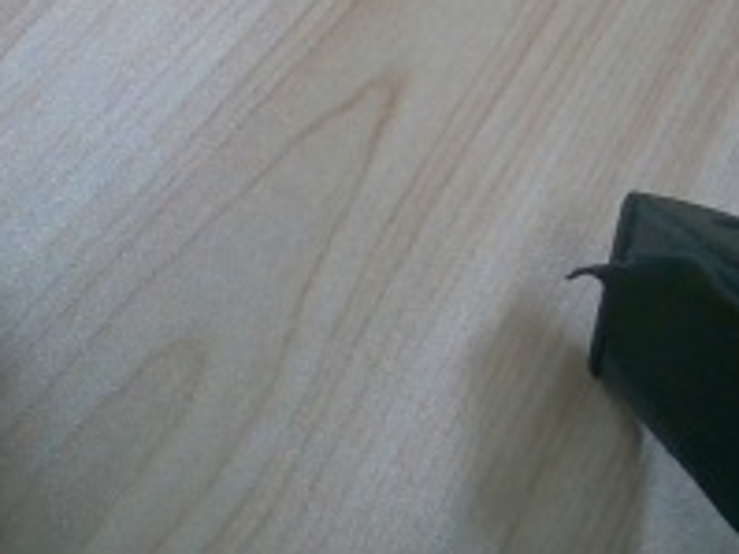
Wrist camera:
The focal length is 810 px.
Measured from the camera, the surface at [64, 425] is 9.4 cm away.
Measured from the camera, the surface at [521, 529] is 10.2 cm away.
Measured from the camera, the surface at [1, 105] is 10.8 cm away.
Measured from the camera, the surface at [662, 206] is 9.4 cm away.
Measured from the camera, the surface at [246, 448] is 9.8 cm away.
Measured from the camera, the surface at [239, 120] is 11.4 cm away.
